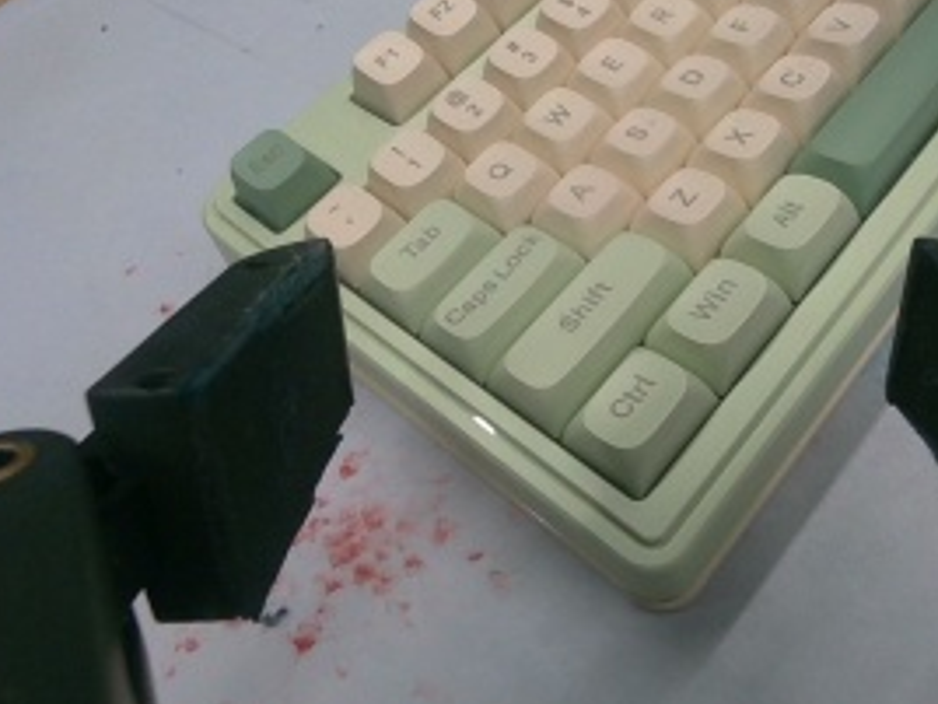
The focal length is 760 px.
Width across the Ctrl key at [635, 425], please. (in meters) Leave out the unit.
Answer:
0.022
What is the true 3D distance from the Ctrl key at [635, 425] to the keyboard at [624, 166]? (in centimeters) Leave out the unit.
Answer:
5.8
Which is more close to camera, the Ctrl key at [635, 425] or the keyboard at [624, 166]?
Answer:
Ctrl key
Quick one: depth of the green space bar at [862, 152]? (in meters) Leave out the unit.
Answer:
0.146
